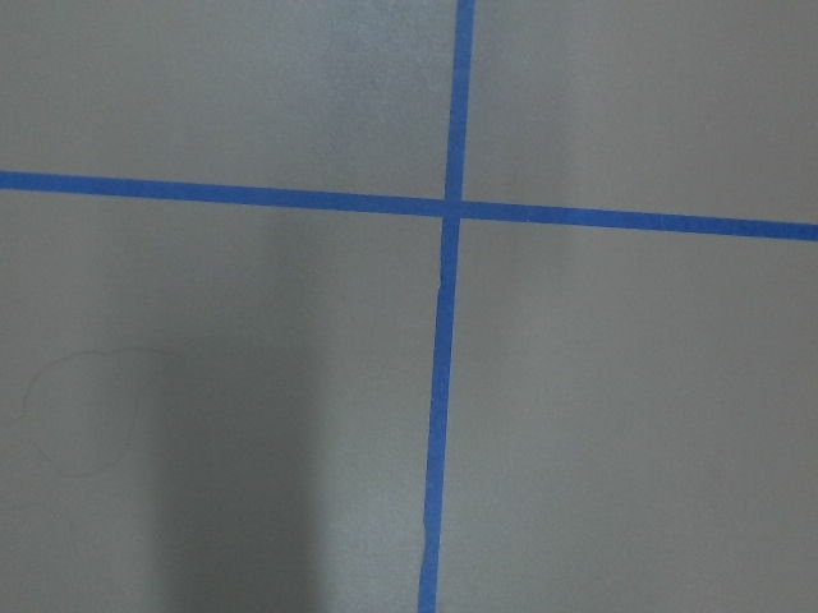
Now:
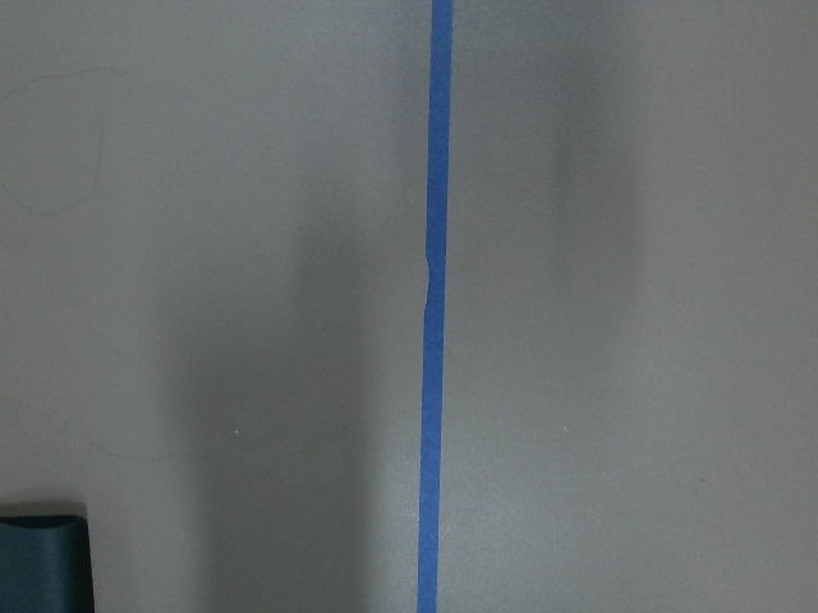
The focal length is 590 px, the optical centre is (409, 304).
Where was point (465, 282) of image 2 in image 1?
[457, 545]
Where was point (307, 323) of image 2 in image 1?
[315, 579]
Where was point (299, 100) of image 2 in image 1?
[319, 383]
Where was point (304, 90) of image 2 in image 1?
[324, 375]
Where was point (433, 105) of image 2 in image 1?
[434, 393]
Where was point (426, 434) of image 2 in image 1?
out of view
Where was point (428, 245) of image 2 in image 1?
[426, 512]
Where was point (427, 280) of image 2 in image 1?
[424, 542]
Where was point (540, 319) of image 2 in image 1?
[519, 578]
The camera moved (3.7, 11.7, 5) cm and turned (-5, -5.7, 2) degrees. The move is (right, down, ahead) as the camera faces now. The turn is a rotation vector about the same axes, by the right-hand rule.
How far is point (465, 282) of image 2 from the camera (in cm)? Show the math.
Match in image 1: (457, 545)
Lens distortion: small
Corrected for the turn = (457, 545) rotated by (5, 5.7, -2) degrees = (522, 487)
Disparity in y = 487 - 282 = 205 px
Pixels from centre = 487 - 304 = 183 px
Depth = (focal length × move down - pixels from centre × move ahead) / disparity = (590 × 11.7 - 183 × 5) / 205 = (6903 - 915) / 205 = 5988 / 205 = 29.2 cm
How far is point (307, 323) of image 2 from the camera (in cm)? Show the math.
Match in image 1: (315, 579)
Lens distortion: small
Corrected for the turn = (315, 579) rotated by (5, 5.7, -2) degrees = (385, 518)
Disparity in y = 518 - 323 = 195 px
Pixels from centre = 518 - 304 = 214 px
Depth = (focal length × move down - pixels from centre × move ahead) / disparity = (590 × 11.7 - 214 × 5) / 195 = (6903 - 1070) / 195 = 5833 / 195 = 29.9 cm
